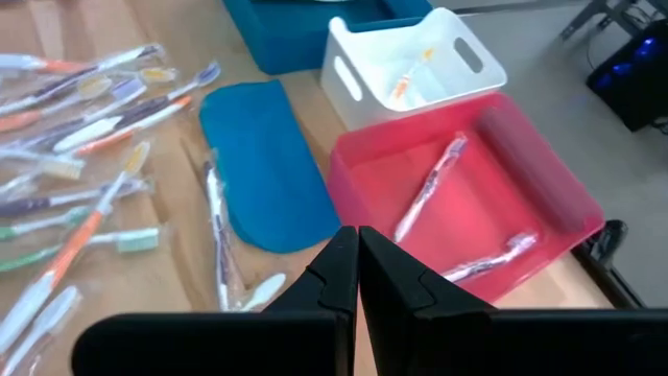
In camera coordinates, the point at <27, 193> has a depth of 27.0 cm.
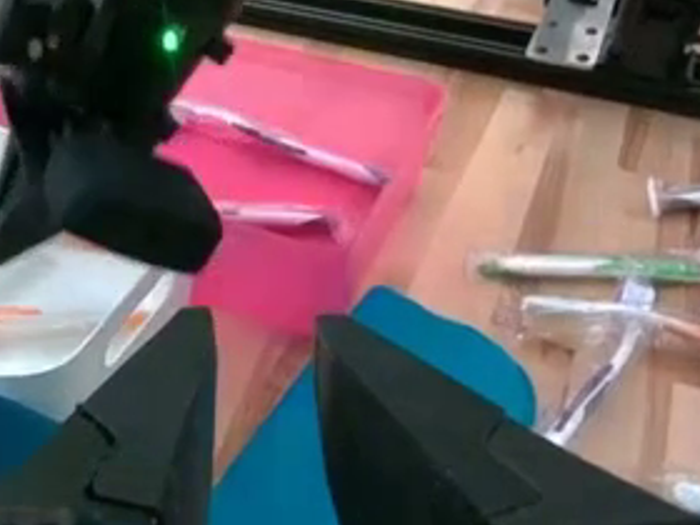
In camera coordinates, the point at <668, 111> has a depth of 64.0 cm.
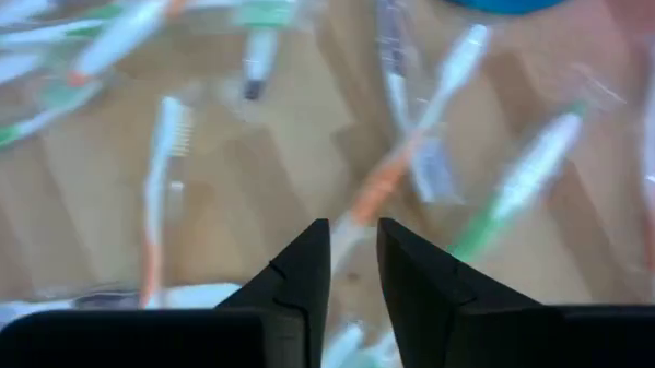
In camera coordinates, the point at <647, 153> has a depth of 16.3 cm.
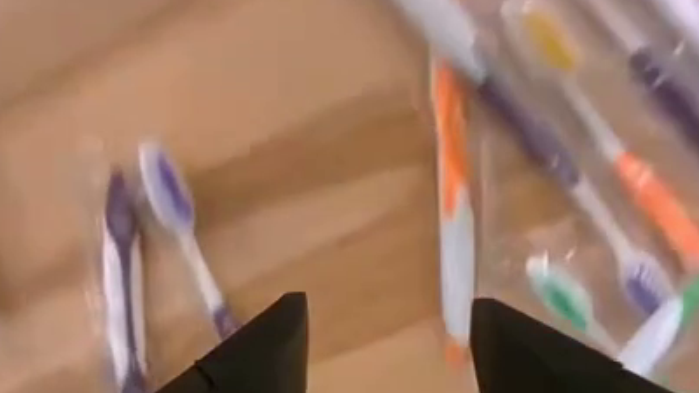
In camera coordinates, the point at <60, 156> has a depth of 20.9 cm.
